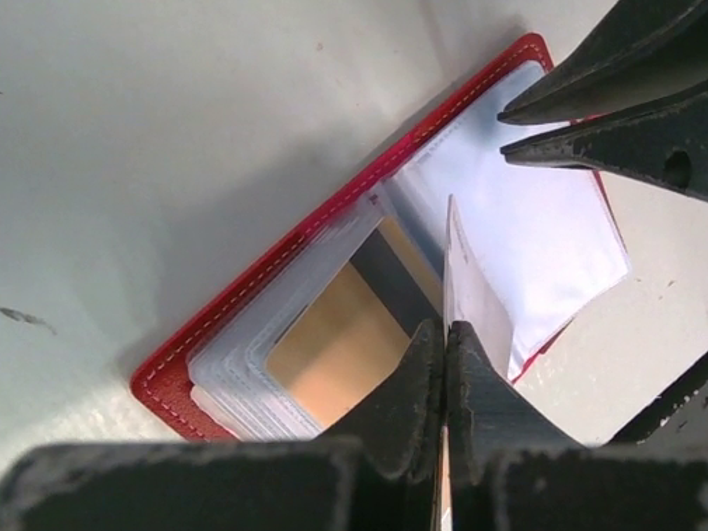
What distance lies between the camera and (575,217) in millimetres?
209

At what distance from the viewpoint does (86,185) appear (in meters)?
0.147

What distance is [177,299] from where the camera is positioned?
162 millimetres

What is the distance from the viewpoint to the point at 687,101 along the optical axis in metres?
0.096

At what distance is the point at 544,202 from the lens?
202 millimetres

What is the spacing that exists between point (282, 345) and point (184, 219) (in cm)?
4.0

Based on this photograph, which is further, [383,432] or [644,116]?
[644,116]

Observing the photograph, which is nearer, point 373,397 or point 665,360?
point 373,397

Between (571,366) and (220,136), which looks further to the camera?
(571,366)

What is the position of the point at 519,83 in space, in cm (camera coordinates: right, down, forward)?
(5.4, -5.9, 18.9)

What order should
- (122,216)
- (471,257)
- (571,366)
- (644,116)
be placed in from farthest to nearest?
(571,366)
(471,257)
(122,216)
(644,116)

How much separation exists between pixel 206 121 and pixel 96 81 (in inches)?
0.96

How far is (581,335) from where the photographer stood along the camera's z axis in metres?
0.238

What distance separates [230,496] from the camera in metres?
0.033

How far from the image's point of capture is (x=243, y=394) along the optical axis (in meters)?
0.152

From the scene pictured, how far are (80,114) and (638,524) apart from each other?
14.4 centimetres

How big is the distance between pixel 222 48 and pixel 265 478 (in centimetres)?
13.7

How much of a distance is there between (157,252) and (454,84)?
3.87 inches

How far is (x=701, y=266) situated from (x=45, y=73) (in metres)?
0.271

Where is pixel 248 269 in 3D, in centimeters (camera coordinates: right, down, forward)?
(-2.7, 0.1, 16.7)

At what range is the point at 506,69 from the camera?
0.188 m

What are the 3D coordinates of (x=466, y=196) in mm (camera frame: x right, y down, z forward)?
(36, -22, 189)

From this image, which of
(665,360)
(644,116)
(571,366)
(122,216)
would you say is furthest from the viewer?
(665,360)
